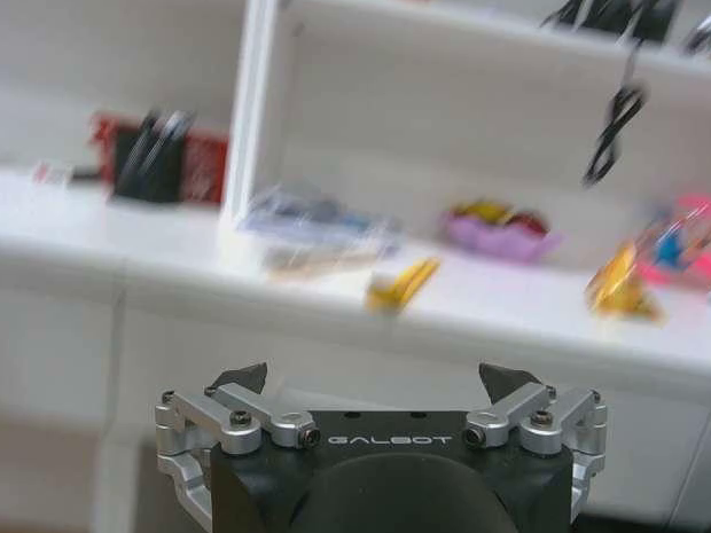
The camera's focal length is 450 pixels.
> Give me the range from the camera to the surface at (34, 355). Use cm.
The depth is 40 cm.
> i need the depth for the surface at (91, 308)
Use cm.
Roughly 39 cm.
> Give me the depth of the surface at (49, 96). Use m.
Its depth is about 0.80 m.
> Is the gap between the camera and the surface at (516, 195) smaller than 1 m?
Yes.
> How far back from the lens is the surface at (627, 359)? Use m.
Looks like 0.41 m.
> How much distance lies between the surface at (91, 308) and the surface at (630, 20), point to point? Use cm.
77 cm or so.
